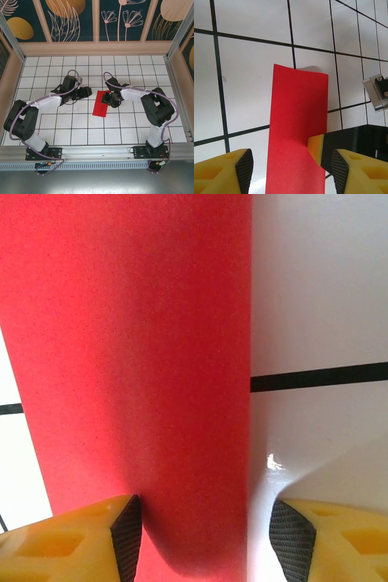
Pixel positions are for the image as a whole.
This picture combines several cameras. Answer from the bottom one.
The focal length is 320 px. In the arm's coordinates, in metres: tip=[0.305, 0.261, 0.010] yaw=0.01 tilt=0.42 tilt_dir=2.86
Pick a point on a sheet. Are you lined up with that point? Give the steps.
Sheet: at (124, 355)
Going straight down, the gripper lands at: (212, 509)
Offset right in the picture ~ -0.025 m
Offset up in the picture ~ 0.044 m
Picture right, in the arm's axes = (cos(yaw), sin(yaw)) = (cos(0.01), sin(0.01)) = (1.000, 0.010)
Picture up, in the arm's axes = (-sin(yaw), cos(yaw)) = (-0.010, 1.000)
Move = offset right * picture right + offset up * picture up = -0.025 * (1.000, 0.010) + 0.044 * (-0.010, 1.000) = (-0.025, 0.044) m
Goal = tip + move = (0.305, 0.261) + (-0.025, 0.044) = (0.280, 0.305) m
Length of the move = sqrt((-0.025)**2 + 0.044**2) = 0.051 m
Lined up (within 0.02 m)? 0.051 >= 0.02, so no
